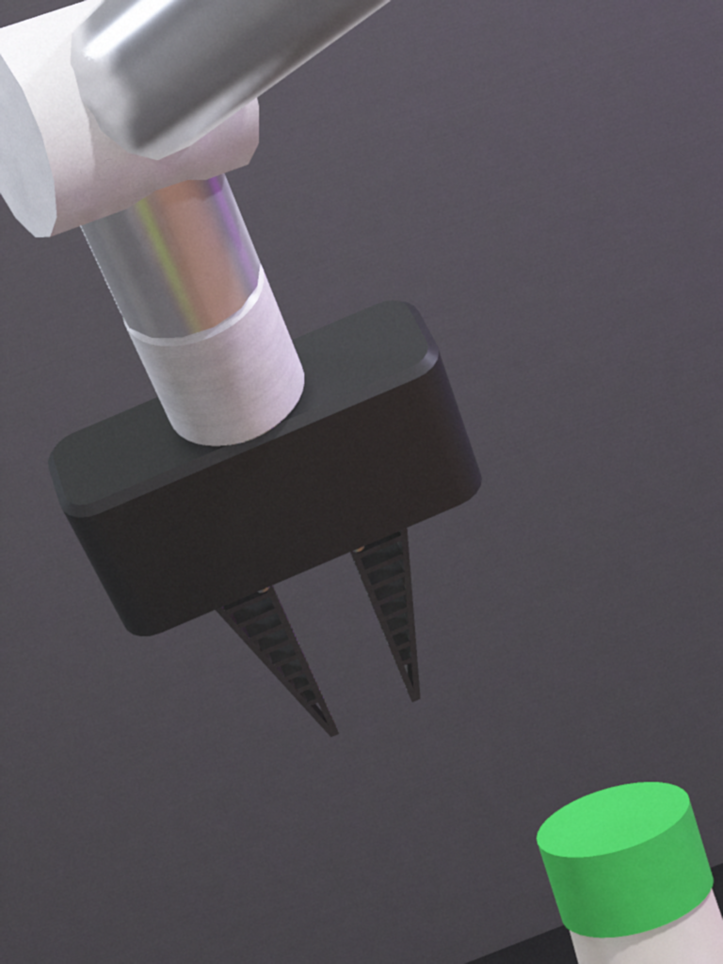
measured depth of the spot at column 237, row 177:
2.55 meters
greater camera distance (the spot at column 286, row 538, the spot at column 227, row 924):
The spot at column 227, row 924
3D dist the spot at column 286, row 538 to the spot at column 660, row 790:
0.31 meters
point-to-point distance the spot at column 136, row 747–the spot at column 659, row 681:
0.63 meters
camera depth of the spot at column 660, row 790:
0.44 meters
